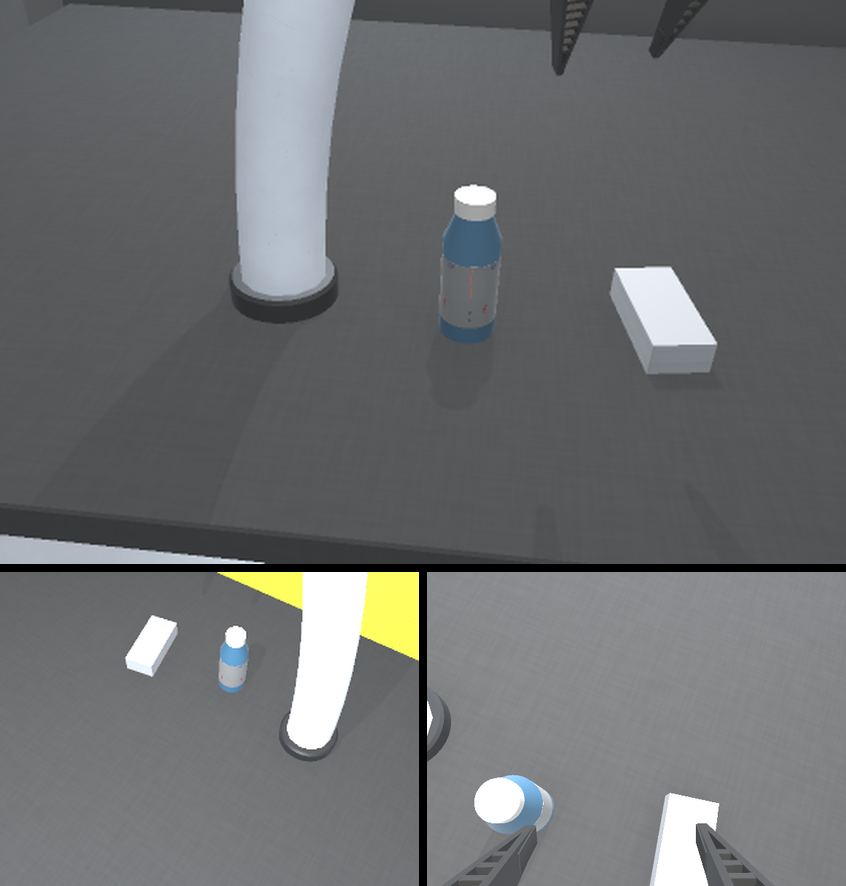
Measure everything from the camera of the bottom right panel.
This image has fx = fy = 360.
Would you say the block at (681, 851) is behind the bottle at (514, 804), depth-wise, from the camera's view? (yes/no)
Yes
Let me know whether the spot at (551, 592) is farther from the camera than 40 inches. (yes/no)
No
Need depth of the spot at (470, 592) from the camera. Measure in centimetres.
Around 41.2 centimetres.
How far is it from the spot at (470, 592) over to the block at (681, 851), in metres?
Roughly 0.368 metres in a straight line.
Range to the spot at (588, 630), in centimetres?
I'd estimate 41.1 centimetres.
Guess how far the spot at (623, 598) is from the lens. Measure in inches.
The spot at (623, 598) sits about 16.8 inches away.
